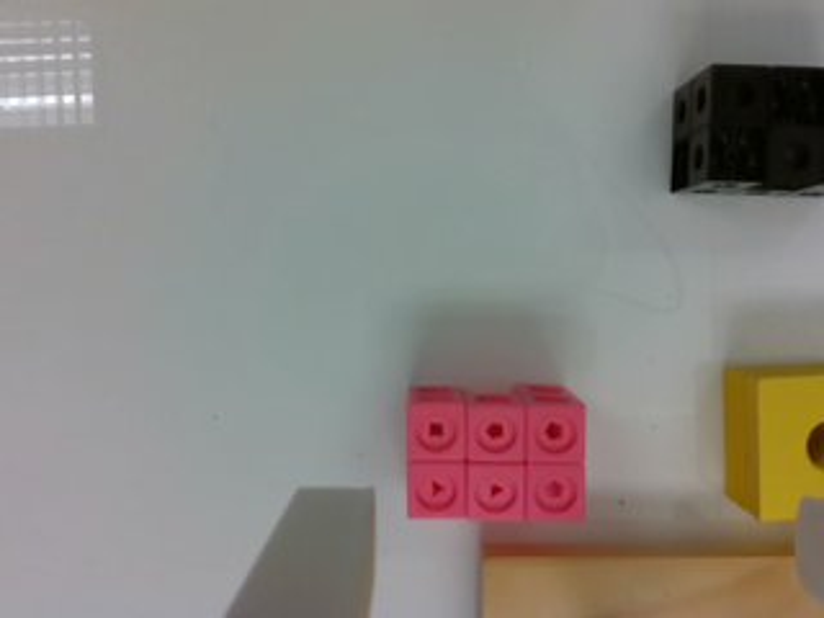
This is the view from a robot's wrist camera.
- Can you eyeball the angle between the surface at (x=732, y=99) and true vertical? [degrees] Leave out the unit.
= 89
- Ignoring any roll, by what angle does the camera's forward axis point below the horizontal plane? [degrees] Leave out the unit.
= 88
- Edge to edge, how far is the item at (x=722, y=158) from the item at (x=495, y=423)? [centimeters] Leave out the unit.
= 9.2
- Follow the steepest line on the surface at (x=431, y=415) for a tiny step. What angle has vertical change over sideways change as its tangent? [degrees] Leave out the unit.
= 12
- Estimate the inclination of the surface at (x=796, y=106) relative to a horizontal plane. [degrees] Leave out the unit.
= 2
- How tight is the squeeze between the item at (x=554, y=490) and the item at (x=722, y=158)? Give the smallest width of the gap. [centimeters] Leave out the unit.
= 9.9
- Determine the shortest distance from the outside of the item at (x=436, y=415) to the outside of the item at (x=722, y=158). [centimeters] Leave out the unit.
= 10.3
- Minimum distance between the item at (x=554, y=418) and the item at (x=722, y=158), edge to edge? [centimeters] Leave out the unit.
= 8.0
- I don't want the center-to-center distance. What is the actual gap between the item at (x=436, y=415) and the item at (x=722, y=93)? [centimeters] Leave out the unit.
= 12.0
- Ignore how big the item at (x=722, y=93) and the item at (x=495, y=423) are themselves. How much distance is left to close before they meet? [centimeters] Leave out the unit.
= 11.0
